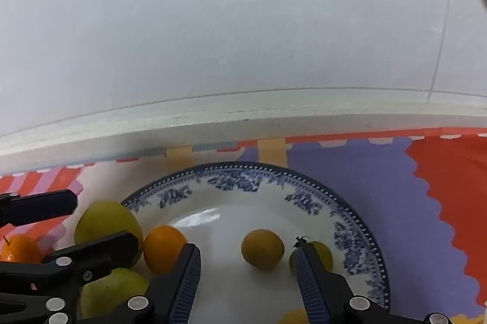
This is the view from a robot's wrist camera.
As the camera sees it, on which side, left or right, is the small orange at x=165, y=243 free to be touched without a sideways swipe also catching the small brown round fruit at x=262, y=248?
left
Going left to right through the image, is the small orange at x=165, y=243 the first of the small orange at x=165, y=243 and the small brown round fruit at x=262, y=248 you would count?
yes
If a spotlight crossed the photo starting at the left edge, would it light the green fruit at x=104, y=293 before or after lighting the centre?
before
